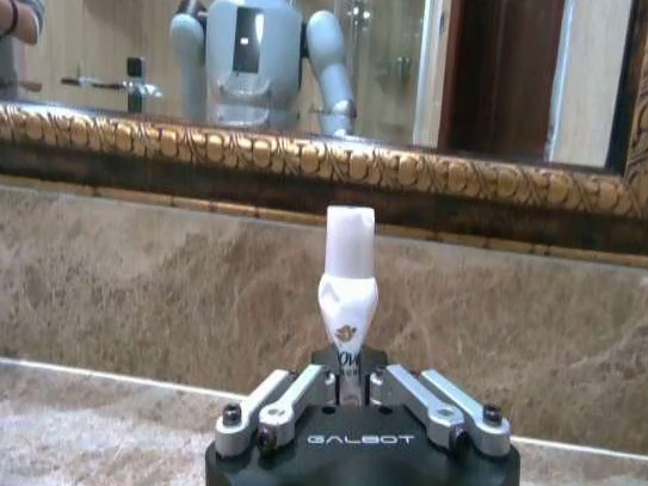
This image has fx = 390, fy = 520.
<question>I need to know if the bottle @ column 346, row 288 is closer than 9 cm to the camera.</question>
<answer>no</answer>
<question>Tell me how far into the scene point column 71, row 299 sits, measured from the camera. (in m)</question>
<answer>0.355</answer>
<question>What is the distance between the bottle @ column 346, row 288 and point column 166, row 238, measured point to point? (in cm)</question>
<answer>19.9</answer>
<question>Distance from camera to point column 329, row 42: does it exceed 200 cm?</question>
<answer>no</answer>
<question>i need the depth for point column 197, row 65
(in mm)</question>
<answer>1179</answer>
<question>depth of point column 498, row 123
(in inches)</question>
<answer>47.9</answer>
